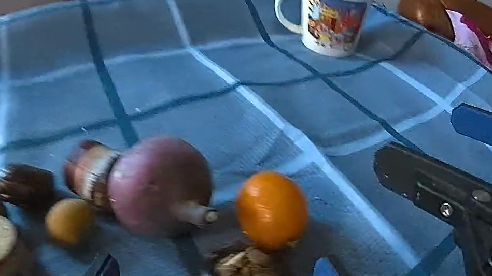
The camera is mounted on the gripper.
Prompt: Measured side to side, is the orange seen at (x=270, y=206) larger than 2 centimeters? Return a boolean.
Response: true

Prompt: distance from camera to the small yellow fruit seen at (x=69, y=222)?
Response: approximately 14.8 centimeters

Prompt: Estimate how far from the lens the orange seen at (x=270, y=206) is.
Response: approximately 15.0 centimeters

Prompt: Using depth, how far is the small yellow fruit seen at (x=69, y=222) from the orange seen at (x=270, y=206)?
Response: approximately 10.0 centimeters

